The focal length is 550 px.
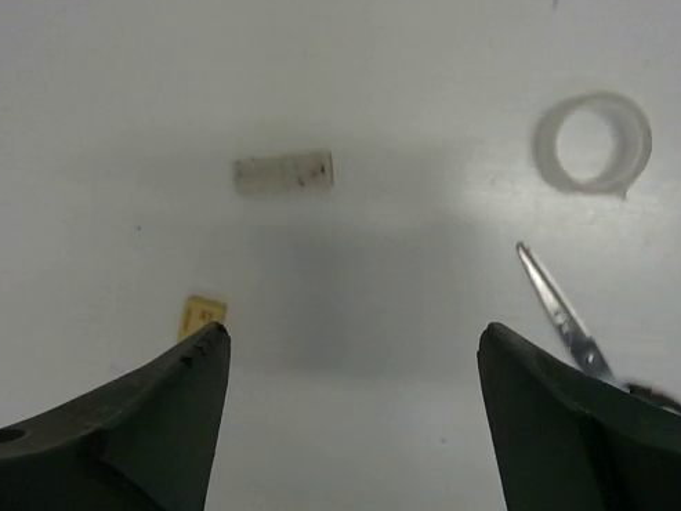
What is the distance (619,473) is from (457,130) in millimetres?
239

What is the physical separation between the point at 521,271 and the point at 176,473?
22.7cm

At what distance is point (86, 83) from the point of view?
0.316 meters

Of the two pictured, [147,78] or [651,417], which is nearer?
[651,417]

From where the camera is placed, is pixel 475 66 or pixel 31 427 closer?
pixel 31 427

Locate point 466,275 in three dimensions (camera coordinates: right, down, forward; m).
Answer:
(0.069, 0.011, 0.294)

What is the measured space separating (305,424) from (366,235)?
0.383ft

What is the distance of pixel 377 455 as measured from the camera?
0.314m

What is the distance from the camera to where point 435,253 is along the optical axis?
0.296m

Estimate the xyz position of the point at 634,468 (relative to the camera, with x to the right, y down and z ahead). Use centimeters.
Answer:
(3.6, 2.6, 6.4)

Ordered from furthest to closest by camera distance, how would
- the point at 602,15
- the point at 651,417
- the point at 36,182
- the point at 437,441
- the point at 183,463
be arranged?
1. the point at 36,182
2. the point at 437,441
3. the point at 602,15
4. the point at 183,463
5. the point at 651,417

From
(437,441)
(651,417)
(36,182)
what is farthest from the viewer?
(36,182)

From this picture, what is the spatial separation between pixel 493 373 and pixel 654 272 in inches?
7.70

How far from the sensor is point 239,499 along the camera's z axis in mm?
332

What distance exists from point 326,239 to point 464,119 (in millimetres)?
99

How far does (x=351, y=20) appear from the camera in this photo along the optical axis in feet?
0.946

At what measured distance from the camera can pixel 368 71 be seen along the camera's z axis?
29.0 centimetres

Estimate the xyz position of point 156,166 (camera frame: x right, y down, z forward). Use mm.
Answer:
(-105, -51, 315)

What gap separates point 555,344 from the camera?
0.291 meters

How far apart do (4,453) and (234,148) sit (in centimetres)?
25.9

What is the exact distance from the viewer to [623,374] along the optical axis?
0.940 feet

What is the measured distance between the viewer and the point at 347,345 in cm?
31.0
